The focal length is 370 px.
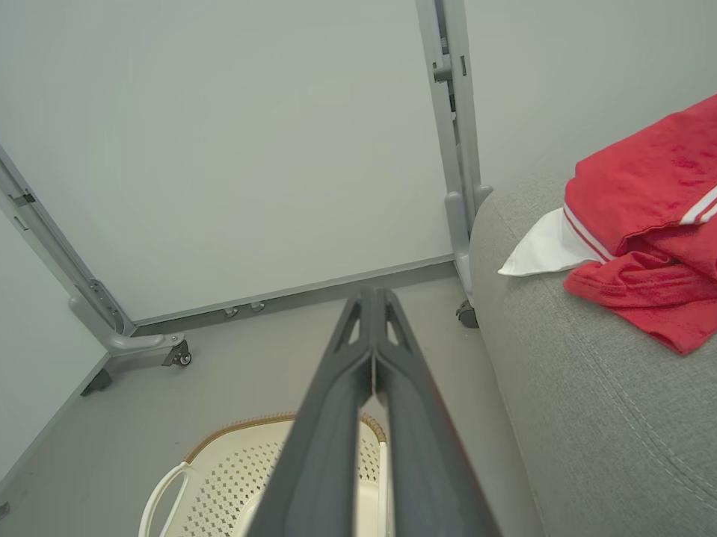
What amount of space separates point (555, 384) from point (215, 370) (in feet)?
2.645

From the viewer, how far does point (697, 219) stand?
25.0 centimetres

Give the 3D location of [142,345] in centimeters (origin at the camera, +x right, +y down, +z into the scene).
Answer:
(-55.3, 19.7, 93.0)

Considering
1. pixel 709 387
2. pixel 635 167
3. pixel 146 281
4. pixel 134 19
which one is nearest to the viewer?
pixel 709 387

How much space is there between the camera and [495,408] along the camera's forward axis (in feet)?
1.996

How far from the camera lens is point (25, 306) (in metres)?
0.764

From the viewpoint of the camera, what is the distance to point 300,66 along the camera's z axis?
705mm

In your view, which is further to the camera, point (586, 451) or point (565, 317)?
point (565, 317)

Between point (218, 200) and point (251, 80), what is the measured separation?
0.279 m

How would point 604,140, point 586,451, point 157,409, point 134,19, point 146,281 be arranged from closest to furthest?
point 586,451 → point 134,19 → point 604,140 → point 157,409 → point 146,281

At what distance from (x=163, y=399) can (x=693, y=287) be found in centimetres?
97.8

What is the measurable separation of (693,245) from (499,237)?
231 mm

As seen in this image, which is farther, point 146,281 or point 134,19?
point 146,281

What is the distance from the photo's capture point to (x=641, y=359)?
0.245 m

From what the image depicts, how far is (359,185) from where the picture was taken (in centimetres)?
82.6

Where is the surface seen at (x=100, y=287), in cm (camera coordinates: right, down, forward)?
(-70.2, 5.3, 98.5)

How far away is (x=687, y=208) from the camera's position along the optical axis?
25.9cm

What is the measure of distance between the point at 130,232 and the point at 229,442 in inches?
24.96

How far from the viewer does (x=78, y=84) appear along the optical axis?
0.727 meters

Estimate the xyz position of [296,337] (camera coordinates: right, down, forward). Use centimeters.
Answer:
(-15.5, 17.2, 91.7)

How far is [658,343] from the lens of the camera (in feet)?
0.803

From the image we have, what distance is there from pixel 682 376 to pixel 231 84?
0.806 metres

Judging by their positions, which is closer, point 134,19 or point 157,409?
point 134,19
